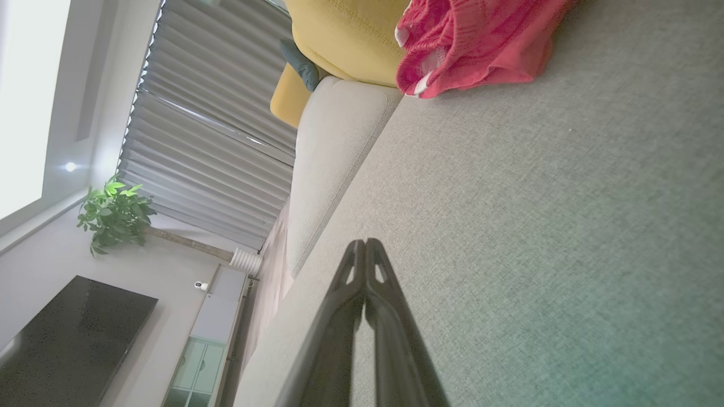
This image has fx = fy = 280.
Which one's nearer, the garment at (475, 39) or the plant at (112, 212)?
The garment
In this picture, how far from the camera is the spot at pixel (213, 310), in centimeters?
262.9 cm
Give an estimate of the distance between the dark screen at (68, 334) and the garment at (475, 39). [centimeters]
310.4 cm
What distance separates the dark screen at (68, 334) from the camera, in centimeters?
201.0 cm
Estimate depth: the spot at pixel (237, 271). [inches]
127.2 in
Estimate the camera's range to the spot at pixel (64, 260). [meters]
2.505 m
